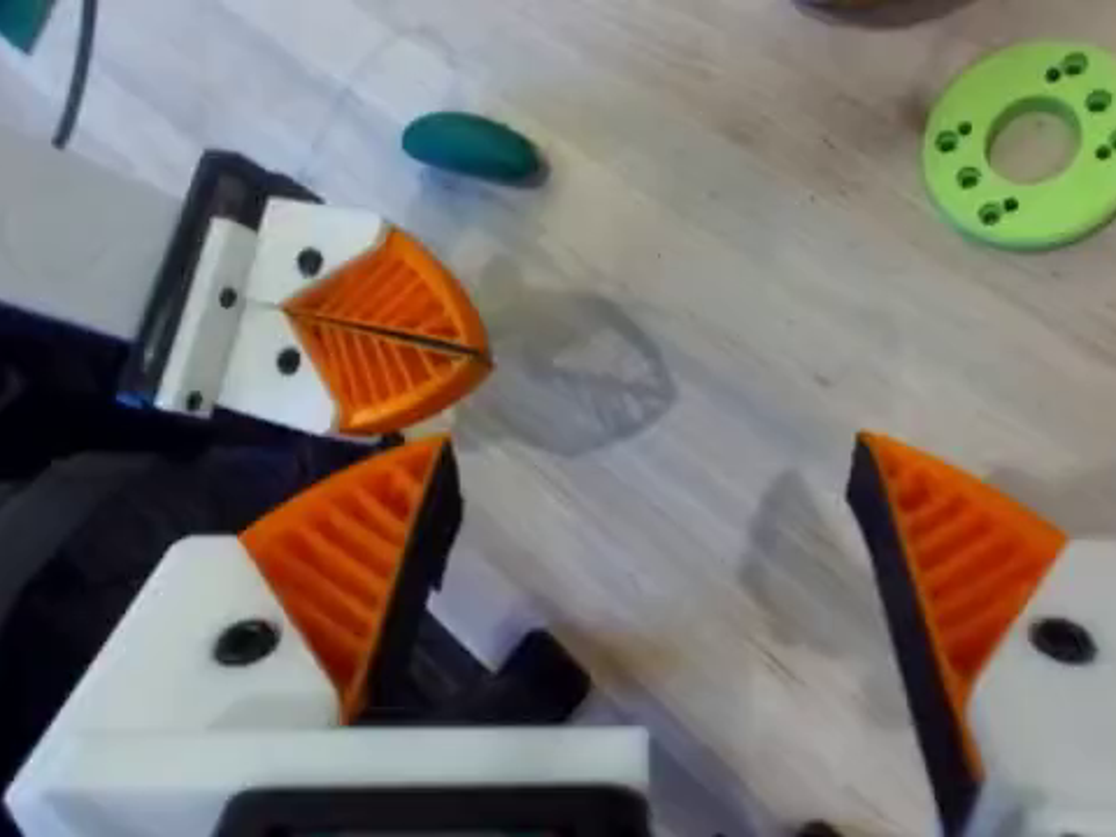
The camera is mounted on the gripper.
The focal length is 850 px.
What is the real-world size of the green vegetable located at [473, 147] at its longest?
8.4 centimetres
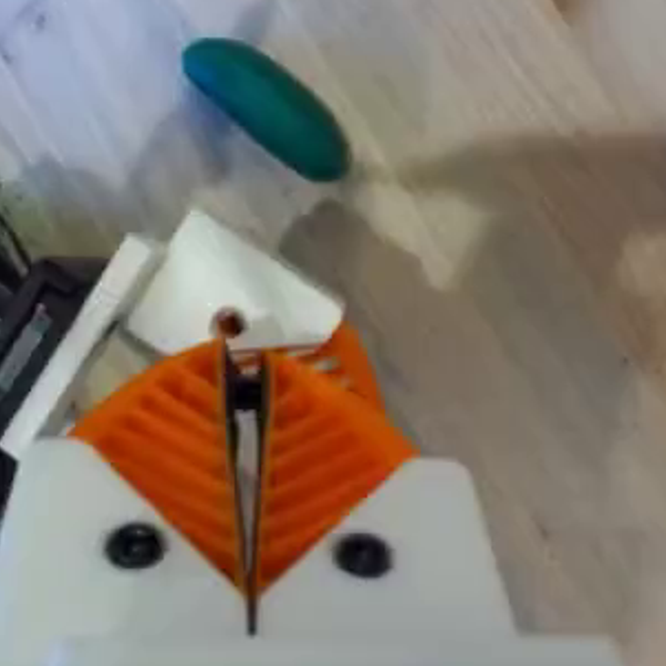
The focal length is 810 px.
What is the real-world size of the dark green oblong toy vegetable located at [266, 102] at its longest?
9.1 centimetres
